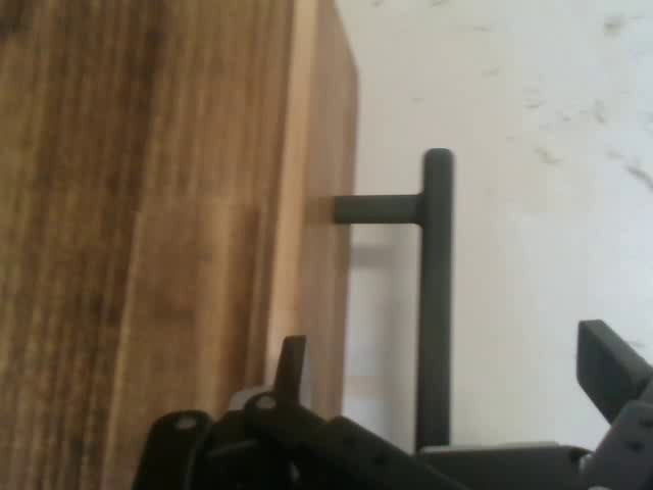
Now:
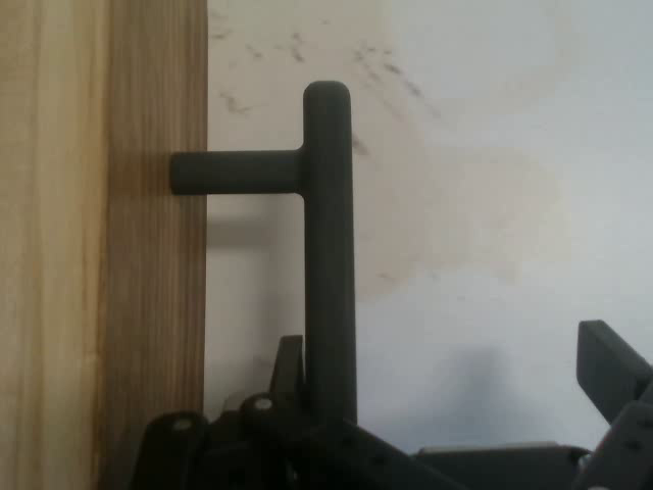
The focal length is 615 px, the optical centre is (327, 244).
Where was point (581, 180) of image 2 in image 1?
out of view
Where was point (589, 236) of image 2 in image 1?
out of view
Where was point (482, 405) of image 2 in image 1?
out of view
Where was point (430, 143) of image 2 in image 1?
out of view
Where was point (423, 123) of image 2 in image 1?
out of view
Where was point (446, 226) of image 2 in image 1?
out of view
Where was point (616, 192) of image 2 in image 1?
out of view
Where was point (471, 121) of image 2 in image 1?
out of view
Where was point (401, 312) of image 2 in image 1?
out of view
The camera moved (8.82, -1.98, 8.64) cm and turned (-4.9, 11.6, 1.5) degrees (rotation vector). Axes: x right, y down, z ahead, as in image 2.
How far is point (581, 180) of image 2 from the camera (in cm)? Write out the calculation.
Match in image 1: out of view, so can't triangulate
Estimated depth: about 25.5 cm
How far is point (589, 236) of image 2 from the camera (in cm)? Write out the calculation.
Match in image 1: out of view, so can't triangulate
Estimated depth: about 25.2 cm
